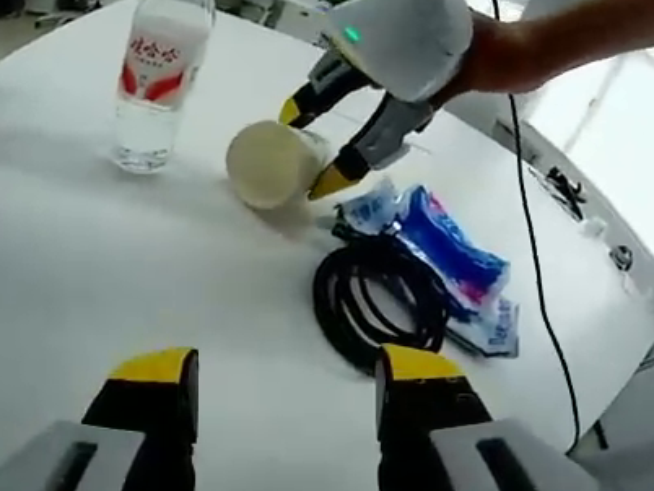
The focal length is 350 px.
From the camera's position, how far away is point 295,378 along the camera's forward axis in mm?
189

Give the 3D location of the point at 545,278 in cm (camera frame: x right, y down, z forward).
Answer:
(38.1, 7.0, 50.8)

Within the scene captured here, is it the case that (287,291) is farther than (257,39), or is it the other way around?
(257,39)

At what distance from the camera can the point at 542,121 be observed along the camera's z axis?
2.47 meters

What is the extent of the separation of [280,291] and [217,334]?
5.8cm

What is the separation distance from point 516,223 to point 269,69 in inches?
22.79

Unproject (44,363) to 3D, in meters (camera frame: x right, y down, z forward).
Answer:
(-0.131, 0.063, 0.116)

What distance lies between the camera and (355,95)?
71.2 centimetres

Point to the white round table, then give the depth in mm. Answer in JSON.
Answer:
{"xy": [0, 269], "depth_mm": 126}

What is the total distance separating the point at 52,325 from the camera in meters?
0.13

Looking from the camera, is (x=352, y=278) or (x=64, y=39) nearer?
(x=352, y=278)

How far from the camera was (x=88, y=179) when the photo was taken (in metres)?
0.20

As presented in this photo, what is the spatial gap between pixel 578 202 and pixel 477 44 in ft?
6.02

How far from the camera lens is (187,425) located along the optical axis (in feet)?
0.28

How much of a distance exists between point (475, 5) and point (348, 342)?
453.9 centimetres

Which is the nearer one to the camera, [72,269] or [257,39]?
[72,269]

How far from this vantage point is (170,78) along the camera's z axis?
0.602ft

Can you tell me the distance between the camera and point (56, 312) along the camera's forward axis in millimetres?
136

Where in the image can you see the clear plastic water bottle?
(155,60)
